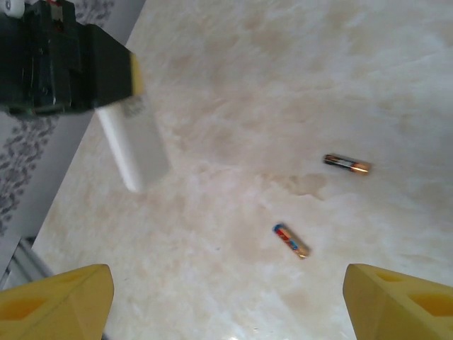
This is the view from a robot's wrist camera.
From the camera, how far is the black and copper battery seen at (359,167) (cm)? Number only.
26.2
